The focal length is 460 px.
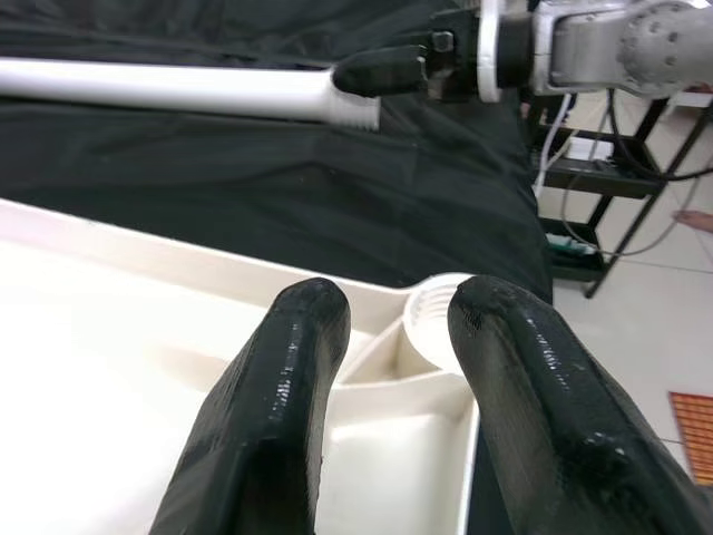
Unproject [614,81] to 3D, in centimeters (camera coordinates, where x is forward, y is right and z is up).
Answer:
(29.1, 16.6, 12.0)

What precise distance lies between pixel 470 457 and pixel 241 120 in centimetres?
30.7

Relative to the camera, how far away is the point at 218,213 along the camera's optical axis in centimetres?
30.1

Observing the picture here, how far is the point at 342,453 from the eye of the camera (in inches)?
7.14

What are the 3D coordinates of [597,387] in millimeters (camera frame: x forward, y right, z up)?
(61, 32, -16)

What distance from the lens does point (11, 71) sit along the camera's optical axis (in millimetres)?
354

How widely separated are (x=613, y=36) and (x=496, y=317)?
0.28 metres

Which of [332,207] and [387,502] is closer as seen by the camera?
[387,502]

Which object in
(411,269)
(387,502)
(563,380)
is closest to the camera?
(563,380)

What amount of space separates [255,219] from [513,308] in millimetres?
242

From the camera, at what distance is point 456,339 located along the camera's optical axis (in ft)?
0.33

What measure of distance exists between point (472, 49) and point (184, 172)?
22.2 centimetres

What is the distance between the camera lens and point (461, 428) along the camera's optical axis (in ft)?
0.61

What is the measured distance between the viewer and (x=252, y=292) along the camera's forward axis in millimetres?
217

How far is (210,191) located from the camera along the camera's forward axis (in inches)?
12.65

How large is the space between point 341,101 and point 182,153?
0.13 m

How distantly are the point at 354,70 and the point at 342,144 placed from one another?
64 millimetres

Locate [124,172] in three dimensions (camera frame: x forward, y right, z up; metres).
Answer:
(0.342, -0.179, 0.072)

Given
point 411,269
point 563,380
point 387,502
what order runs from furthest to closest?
point 411,269 → point 387,502 → point 563,380

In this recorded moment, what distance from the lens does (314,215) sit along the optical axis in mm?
298

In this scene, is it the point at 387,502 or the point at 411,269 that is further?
the point at 411,269

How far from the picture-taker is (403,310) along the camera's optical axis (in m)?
0.20
